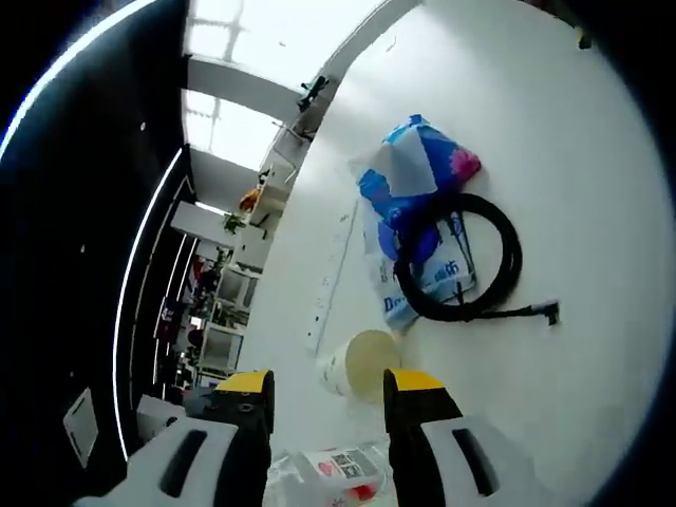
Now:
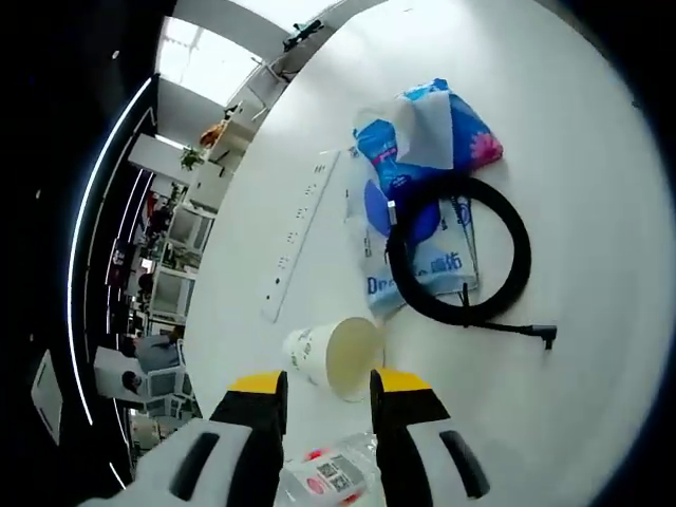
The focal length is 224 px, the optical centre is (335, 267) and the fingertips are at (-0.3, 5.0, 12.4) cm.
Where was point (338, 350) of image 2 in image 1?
[356, 355]
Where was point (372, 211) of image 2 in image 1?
[384, 244]
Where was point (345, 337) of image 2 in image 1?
[361, 347]
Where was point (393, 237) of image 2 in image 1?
[400, 260]
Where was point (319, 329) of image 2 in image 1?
[343, 345]
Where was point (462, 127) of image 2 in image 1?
[436, 152]
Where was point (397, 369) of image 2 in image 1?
[412, 370]
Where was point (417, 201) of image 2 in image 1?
[417, 226]
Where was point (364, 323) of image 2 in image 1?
[378, 334]
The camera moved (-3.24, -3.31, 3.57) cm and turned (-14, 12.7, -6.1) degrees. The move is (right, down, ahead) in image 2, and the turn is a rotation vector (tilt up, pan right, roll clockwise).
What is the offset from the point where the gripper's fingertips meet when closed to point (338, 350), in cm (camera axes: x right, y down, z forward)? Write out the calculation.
Same point in image 1: (356, 355)
Lens distortion: small
Without the rotation = (356, 355) rotated by (14, -12.7, 6.1) degrees = (300, 296)
Parallax in y = 296 - 350 = -54 px
Pixels from centre = 296 - 267 = 29 px
Depth = (focal length * move down - pixels from centre * move ahead) / parallax = (224 * (-3.31) - 29 * 3.57) / (-54) = (-741.44 - 103.53) / (-54) = -844.97 / (-54) = 15.6 cm
Right of the camera ≈ 0.2 cm
Down from the camera ≈ 6.0 cm
Offset = (right, down, depth) - fingertips = (0.2, 6.0, 15.6) - (-0.3, 5.0, 12.4) = (0.5, 1.0, 3.2) cm
Between the fingers? no
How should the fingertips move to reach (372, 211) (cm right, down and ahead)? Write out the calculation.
Same point in image 1: (384, 244)
Lens distortion: small
Without the rotation = (384, 244) rotated by (14, -12.7, 6.1) degrees = (340, 190)
Parallax in x = 340 - 372 = -32 px
Pixels from centre = 340 - 335 = 5 px
Depth = (focal length * move right - pixels from centre * move ahead) / parallax = (224 * (-3.24) - 5 * 3.57) / (-32) = (-725.76 - 17.85) / (-32) = -743.61 / (-32) = 23.2 cm
Right of the camera ≈ 3.9 cm
Down from the camera ≈ -6.0 cm
Offset = (right, down, depth) - fingertips = (3.9, -6.0, 23.2) - (-0.3, 5.0, 12.4) = (4.2, -11.0, 10.8) cm
Between the fingers? no
